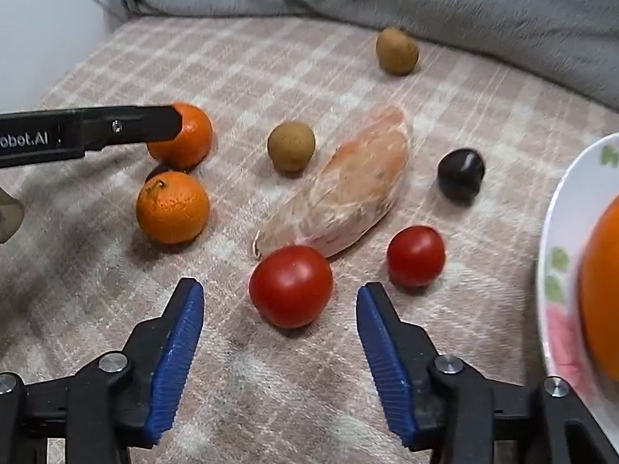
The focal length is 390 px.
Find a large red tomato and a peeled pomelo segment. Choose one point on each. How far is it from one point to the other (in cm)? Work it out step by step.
Large red tomato: at (292, 281), depth ≈ 13.6 cm
Peeled pomelo segment: at (351, 194), depth ≈ 15.5 cm
Difference in the image plane ≈ 4.0 cm
Depth difference = 15.5 − 13.6 = 1.9 cm
Distance = √(difference in the image plane² + depth difference²) = √(4.0² + 1.9²) = 4.4 cm
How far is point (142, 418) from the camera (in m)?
0.063
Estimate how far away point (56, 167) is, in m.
0.255
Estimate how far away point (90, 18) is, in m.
0.384
